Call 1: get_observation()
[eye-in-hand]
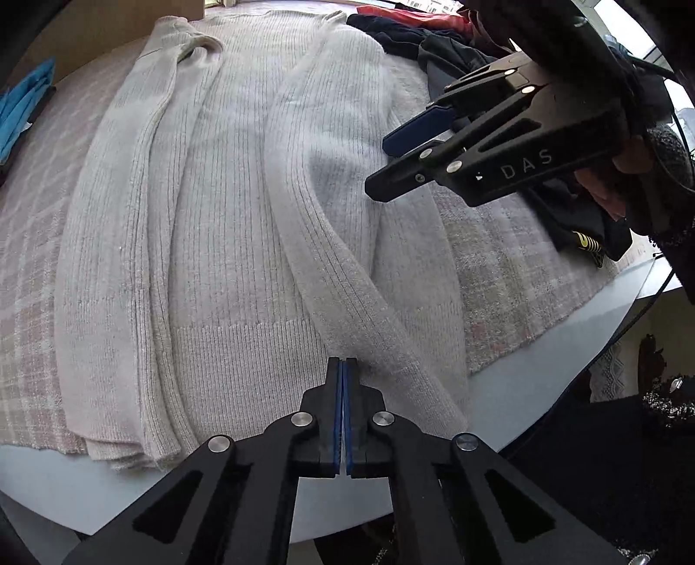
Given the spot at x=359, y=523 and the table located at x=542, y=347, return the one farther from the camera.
The table located at x=542, y=347
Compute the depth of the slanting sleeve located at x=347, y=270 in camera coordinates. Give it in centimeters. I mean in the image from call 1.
Approx. 12.7 cm
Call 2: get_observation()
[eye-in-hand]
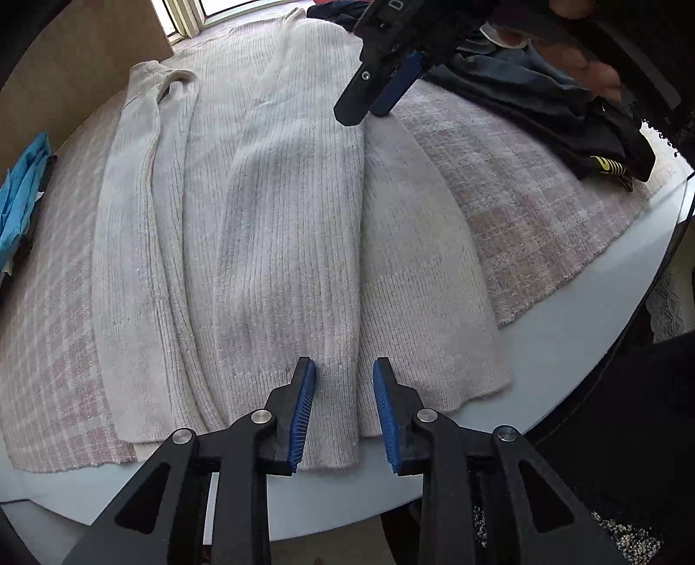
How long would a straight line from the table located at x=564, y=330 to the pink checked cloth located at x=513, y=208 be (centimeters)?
Approx. 9.0 cm
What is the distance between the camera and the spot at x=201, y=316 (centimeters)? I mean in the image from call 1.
Approx. 12.2 cm
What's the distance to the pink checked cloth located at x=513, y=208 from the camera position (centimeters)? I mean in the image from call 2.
Approx. 15.2 cm
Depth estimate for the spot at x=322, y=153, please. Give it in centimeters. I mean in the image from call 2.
Approx. 14.6 cm
